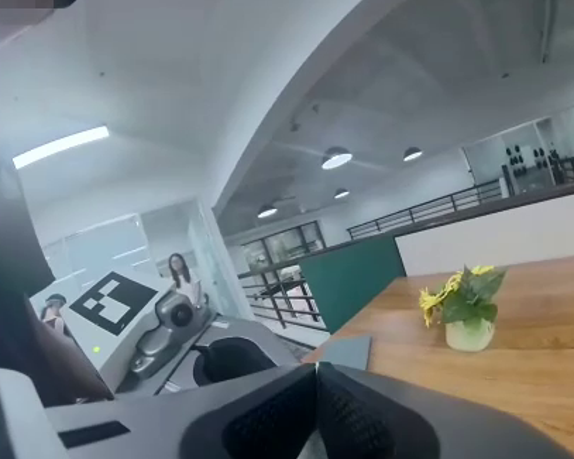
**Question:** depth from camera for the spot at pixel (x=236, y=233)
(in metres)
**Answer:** 4.721

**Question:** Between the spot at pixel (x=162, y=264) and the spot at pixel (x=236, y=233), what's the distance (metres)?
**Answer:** 1.832

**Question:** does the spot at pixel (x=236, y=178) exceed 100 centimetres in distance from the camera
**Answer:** yes

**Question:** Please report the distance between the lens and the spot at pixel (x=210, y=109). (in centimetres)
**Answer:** 237.0

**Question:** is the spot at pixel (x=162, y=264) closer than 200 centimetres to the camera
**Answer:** no

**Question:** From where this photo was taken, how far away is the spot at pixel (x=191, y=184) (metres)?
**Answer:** 2.988

